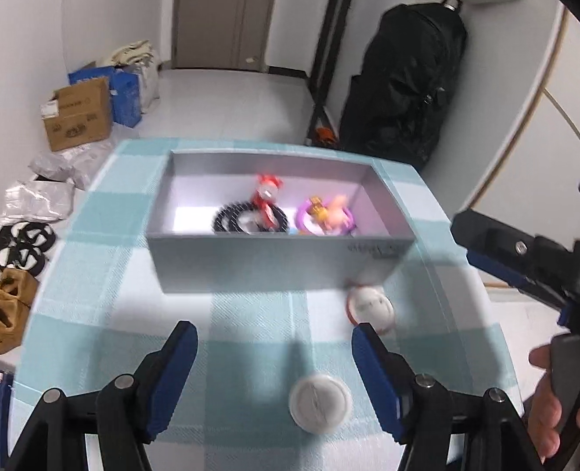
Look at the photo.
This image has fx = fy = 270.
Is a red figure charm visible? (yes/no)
yes
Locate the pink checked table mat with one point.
can't see any pink checked table mat
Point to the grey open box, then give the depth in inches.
(274, 260), 7 inches
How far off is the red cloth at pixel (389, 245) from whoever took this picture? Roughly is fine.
no red cloth visible
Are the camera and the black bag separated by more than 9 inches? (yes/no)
yes
